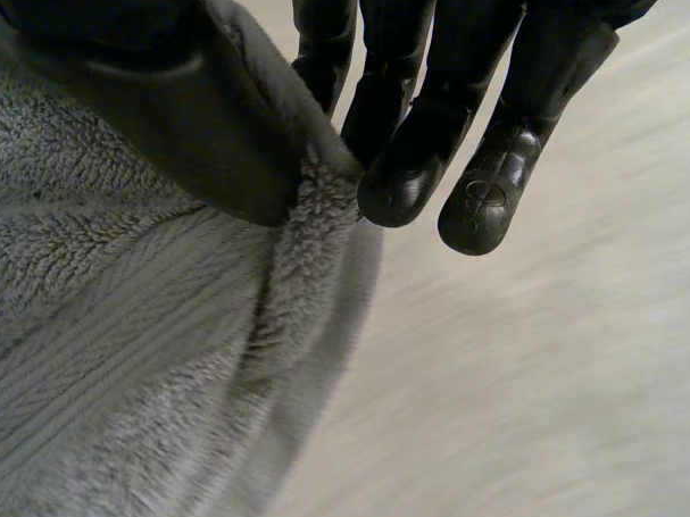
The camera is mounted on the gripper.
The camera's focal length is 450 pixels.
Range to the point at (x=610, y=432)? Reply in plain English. It's 20.2 inches away.
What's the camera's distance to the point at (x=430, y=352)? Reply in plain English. That's 20.6 inches.
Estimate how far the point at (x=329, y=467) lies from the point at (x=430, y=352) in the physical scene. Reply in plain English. Roughly 6.8 inches.
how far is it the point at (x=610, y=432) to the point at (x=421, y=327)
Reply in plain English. roughly 9.6 inches
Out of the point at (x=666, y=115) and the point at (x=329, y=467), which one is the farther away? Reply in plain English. The point at (x=666, y=115) is deeper.
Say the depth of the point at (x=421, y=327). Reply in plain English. Depth: 20.8 inches.
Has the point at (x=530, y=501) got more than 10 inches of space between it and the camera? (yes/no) Yes.
